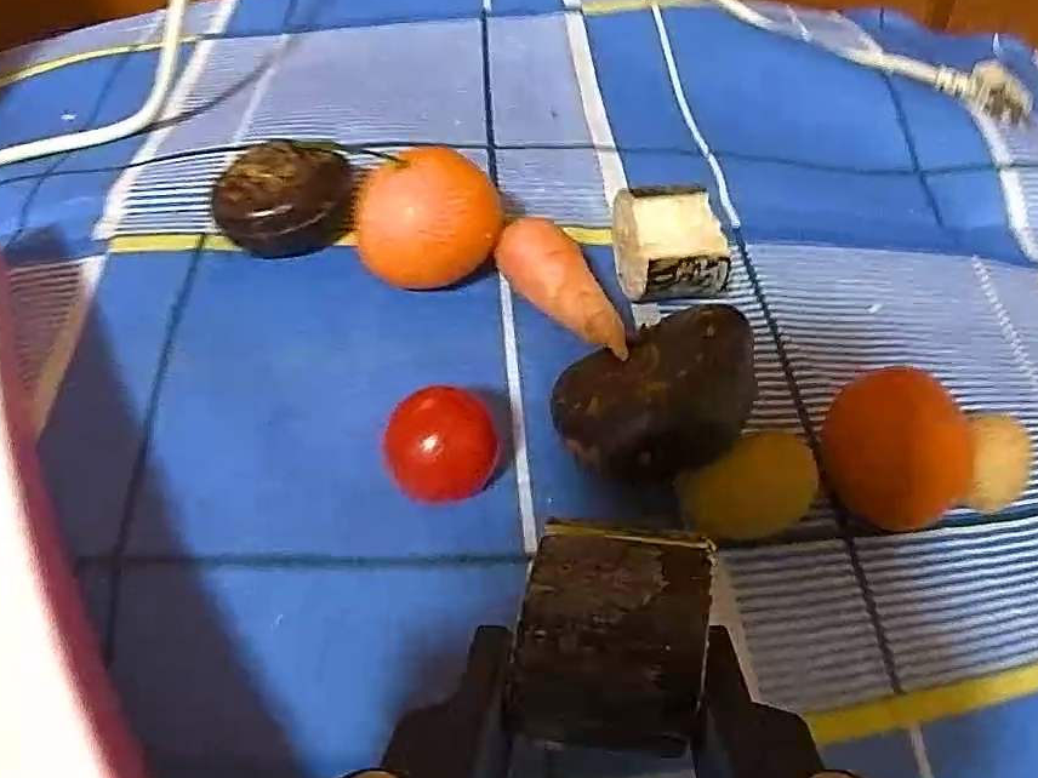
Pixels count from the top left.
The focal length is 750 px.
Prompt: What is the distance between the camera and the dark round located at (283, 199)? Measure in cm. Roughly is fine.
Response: 19 cm.

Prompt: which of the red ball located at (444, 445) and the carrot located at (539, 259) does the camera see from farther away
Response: The carrot.

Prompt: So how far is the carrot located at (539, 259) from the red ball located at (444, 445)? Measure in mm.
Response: 66 mm.

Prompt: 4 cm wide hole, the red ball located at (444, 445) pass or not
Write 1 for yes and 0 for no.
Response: 1

